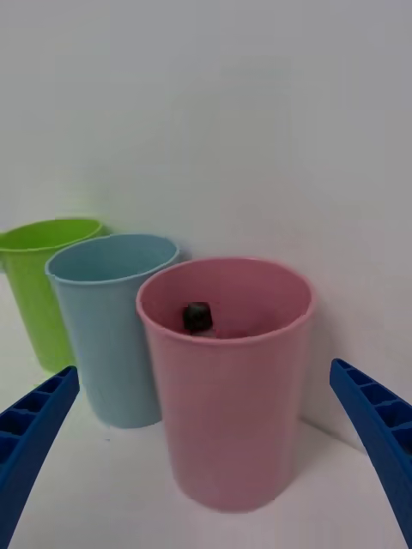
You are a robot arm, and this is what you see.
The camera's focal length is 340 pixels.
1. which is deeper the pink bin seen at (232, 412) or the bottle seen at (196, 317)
The bottle
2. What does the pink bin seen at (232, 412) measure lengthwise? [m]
Around 0.27 metres
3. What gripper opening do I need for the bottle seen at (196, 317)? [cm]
Around 3 centimetres
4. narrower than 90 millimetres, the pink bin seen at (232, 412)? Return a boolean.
False
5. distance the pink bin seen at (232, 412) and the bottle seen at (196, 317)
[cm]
Around 14 centimetres
